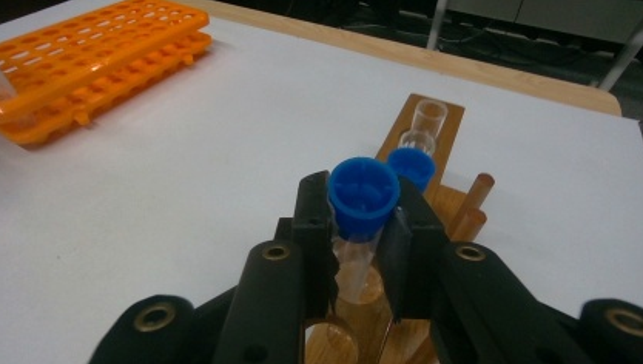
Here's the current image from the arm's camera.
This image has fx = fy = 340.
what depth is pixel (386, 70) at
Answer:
Close to 40.2 centimetres.
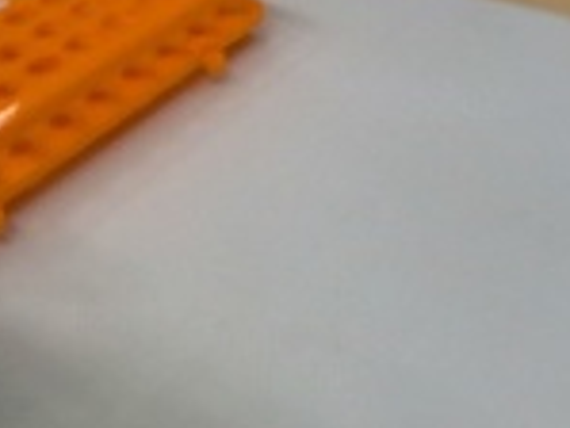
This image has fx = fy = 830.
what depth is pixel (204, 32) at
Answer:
Close to 41.0 centimetres.
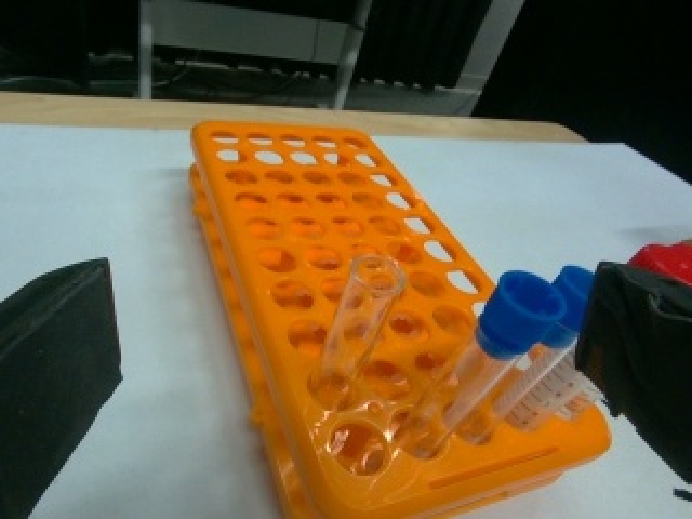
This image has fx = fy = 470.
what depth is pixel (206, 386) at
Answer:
Close to 20.5 centimetres.
